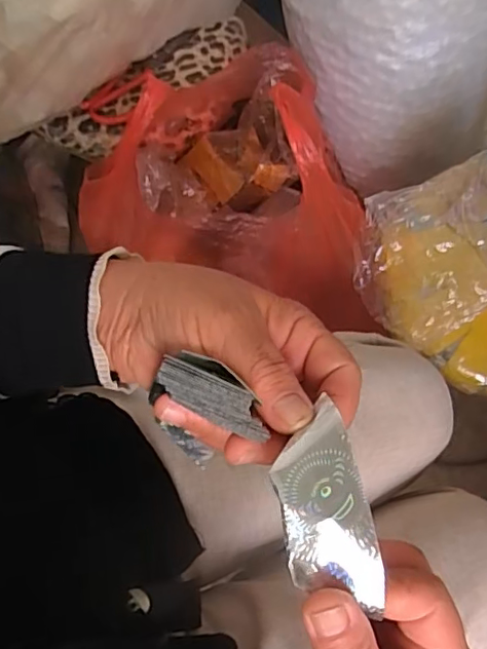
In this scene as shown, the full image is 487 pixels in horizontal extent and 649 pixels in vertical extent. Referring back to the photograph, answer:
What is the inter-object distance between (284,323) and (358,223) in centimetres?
35.6

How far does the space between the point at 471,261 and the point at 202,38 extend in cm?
50.6

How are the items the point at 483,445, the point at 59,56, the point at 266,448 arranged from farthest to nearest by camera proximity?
1. the point at 483,445
2. the point at 59,56
3. the point at 266,448

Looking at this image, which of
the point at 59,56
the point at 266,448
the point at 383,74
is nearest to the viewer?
the point at 266,448

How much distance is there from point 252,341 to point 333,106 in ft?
2.044

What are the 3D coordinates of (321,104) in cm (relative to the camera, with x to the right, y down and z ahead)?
(10.7, -29.1, 79.1)

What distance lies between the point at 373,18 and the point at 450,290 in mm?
345

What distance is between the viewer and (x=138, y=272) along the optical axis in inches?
11.55

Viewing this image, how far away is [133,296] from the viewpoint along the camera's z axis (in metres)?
0.284

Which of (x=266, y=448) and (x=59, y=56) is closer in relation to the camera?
(x=266, y=448)

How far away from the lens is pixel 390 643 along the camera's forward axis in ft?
0.744

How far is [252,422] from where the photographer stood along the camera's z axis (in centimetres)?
23.3

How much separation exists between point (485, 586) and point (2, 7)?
0.635 meters

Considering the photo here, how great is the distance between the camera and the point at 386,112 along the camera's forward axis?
0.752m

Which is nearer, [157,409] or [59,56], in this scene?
[157,409]

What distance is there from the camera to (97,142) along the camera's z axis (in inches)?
30.47

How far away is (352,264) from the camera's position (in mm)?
638

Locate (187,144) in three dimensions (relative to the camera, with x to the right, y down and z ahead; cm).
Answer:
(-7.0, -23.5, 79.4)

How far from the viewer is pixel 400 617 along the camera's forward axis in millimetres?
222

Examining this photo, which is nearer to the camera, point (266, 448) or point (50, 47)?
point (266, 448)

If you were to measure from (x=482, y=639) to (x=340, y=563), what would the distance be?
0.240 metres

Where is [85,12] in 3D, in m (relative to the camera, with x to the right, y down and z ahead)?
(-0.140, -0.280, 0.560)

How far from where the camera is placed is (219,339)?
9.77 inches
